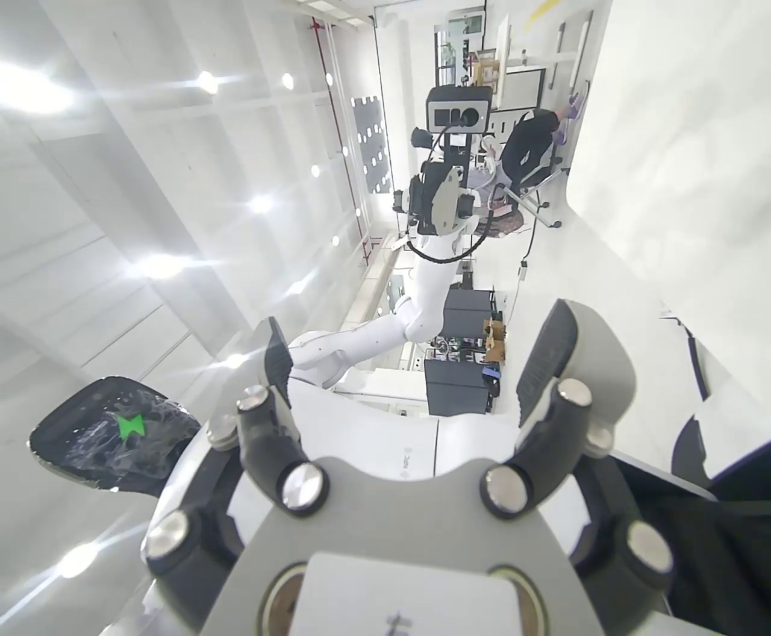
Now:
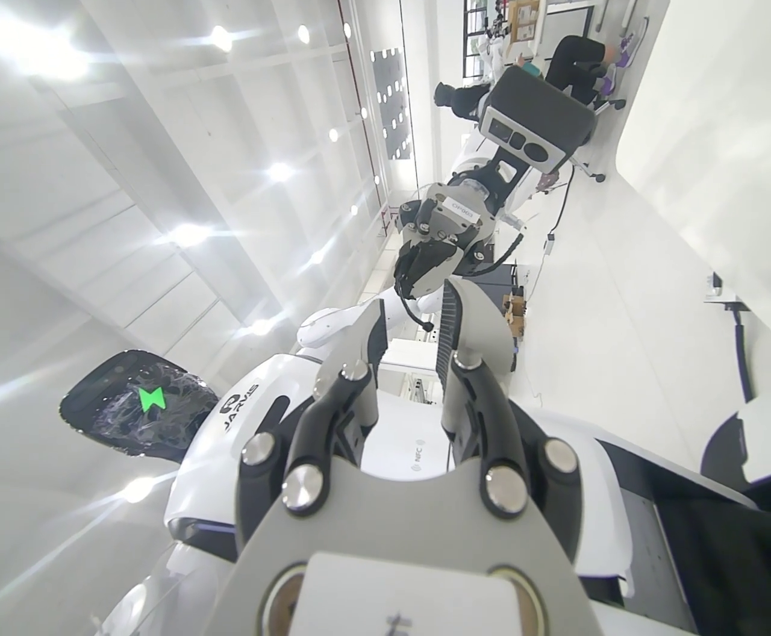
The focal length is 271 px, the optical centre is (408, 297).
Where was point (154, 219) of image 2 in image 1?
[125, 251]
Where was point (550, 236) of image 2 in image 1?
[523, 263]
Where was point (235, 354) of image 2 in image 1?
[204, 391]
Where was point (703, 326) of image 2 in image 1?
[662, 341]
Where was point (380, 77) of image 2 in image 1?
[360, 121]
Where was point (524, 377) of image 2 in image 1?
[508, 402]
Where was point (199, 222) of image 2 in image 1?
[174, 253]
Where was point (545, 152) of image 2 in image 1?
moved
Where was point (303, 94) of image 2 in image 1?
[286, 133]
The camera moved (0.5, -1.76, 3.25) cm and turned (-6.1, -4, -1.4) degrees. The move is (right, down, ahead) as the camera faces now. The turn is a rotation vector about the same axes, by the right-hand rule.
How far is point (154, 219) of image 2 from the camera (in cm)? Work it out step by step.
Match in image 1: (125, 251)
Lens distortion: small
Without the rotation = (125, 251) rotated by (6.1, 4, 1.4) degrees = (157, 218)
Disparity in x = 157 - 154 = 3 px, too small to triangulate
Estimated depth ~ 305.6 cm
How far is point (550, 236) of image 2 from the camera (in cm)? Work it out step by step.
Match in image 1: (523, 263)
Lens distortion: small
Without the rotation = (523, 263) rotated by (6.1, 4, 1.4) degrees = (550, 235)
Disparity in y = 235 - 236 = -1 px, too small to triangulate
Estimated depth ~ 337.3 cm
